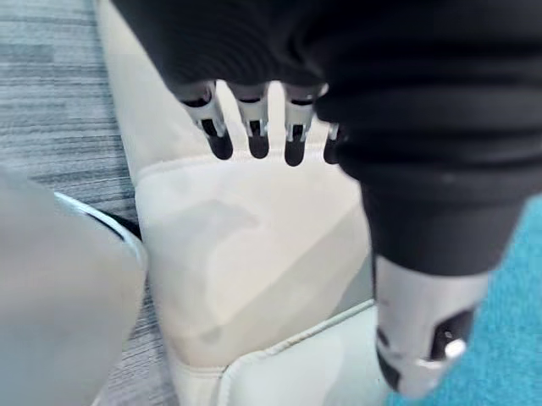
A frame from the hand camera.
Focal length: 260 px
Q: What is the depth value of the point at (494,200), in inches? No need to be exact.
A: approx. 2 inches
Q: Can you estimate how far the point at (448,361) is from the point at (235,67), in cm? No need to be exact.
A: approx. 10 centimeters
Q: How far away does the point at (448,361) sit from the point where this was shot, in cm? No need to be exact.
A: approx. 7 centimeters
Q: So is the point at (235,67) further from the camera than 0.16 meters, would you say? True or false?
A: false
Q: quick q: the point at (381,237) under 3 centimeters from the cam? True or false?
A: false
